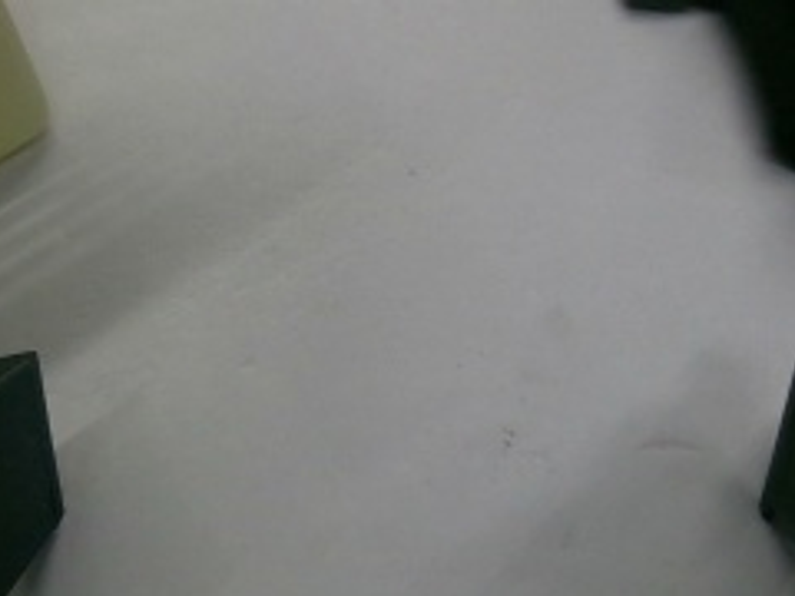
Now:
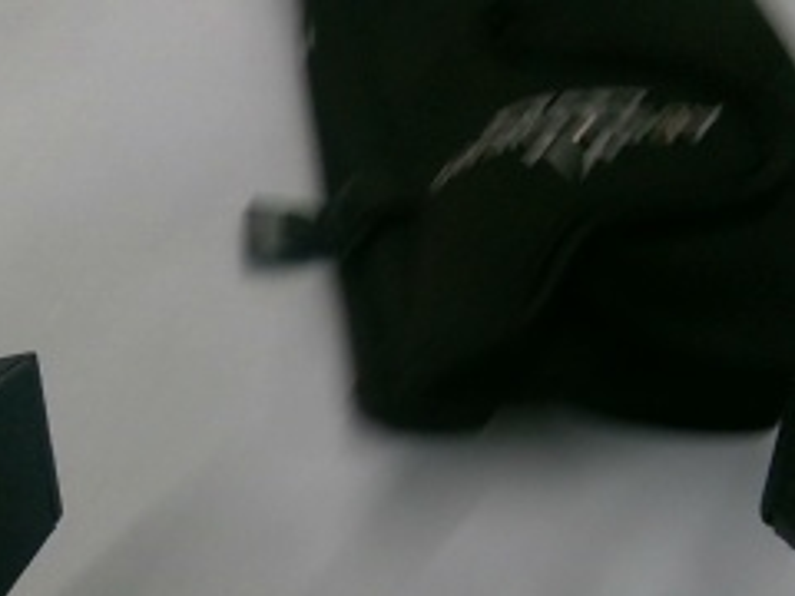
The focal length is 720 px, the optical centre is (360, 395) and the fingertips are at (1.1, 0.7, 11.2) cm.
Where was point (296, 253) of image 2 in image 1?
[671, 7]
